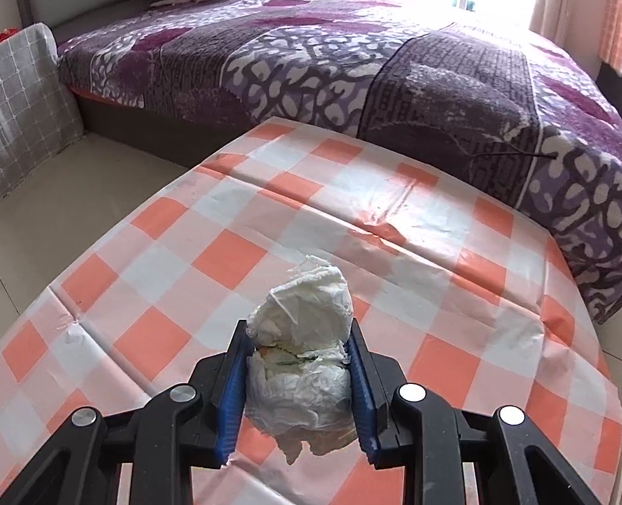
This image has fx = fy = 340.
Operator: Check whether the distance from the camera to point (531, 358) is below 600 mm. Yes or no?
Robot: Yes.
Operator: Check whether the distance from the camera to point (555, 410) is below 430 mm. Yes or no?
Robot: Yes.
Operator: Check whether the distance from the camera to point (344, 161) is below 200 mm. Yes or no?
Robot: No.
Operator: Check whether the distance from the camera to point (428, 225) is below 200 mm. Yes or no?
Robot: No.
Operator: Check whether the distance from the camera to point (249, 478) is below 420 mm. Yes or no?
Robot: Yes.
